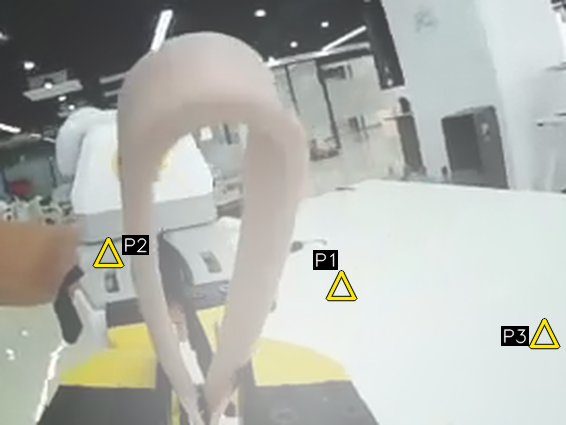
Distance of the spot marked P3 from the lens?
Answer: 0.58 metres
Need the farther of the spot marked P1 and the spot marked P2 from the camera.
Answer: the spot marked P1
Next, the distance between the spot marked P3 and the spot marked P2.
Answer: 0.64 metres
